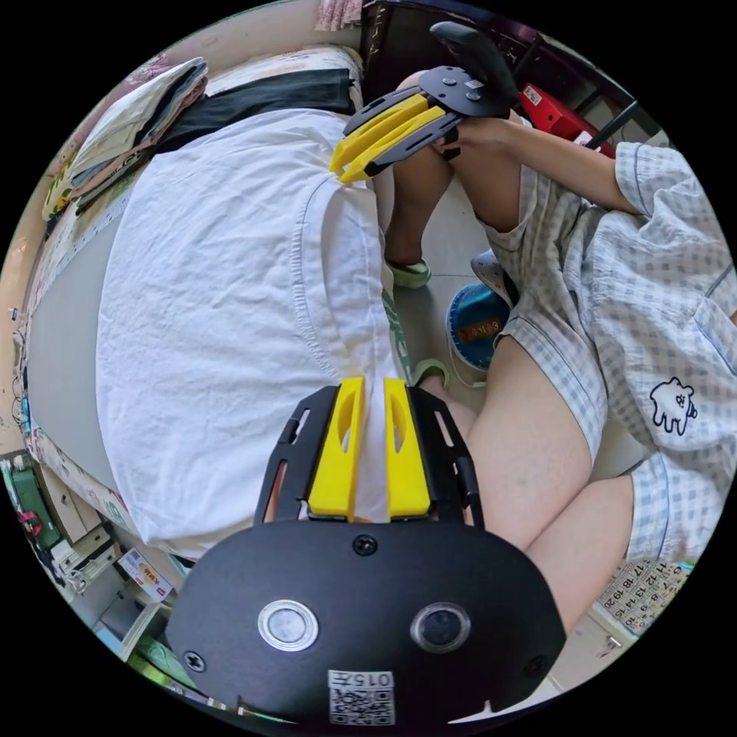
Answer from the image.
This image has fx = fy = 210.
In this picture, how far from the camera is point (x=266, y=450) in cm? -> 15.6 cm.
Point (x=470, y=285) further away than point (x=186, y=336)? -> Yes.
Which object, point (x=295, y=490) or point (x=333, y=357), has more distance to the camera? -> Point (x=333, y=357).
Range to point (x=198, y=424) in cm? -> 14.8 cm.
How far does the camera sit from point (x=357, y=224) in cm? -> 17.7 cm.
